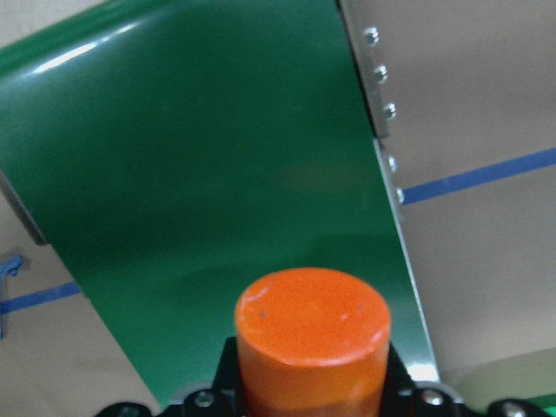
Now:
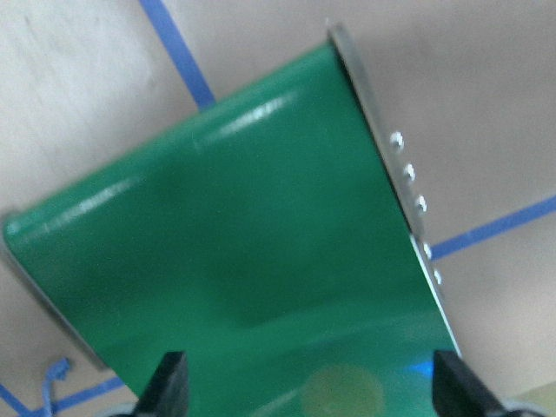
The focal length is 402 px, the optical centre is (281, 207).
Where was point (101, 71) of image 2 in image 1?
out of view
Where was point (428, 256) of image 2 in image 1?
[401, 198]
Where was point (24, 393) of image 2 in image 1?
out of view
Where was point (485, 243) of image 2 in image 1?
[462, 193]
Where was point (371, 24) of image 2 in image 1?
out of view
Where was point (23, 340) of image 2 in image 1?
out of view
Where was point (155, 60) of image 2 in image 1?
out of view
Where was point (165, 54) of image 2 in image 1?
out of view
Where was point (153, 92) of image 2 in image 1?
out of view
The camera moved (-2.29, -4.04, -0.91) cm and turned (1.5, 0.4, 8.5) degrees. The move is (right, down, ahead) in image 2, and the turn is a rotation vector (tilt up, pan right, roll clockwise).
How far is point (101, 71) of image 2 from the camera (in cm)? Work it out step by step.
Same point in image 1: out of view, so can't triangulate
Depth ≈ 20.9 cm
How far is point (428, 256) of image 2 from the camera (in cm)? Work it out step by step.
Same point in image 1: (401, 198)
Lens distortion: small
Corrected for the turn = (401, 198) rotated by (-1.5, -0.4, -8.5) degrees = (396, 191)
Parallax in y = 191 - 256 = -65 px
Pixels from centre = 191 - 207 = -16 px
Depth = (focal length * move down - pixels from centre * move ahead) / parallax = (402 * (-4.04) - (-16) * (-0.91)) / (-65) = (-1624.08 - 14.56) / (-65) = -1638.64 / (-65) = 25.2 cm
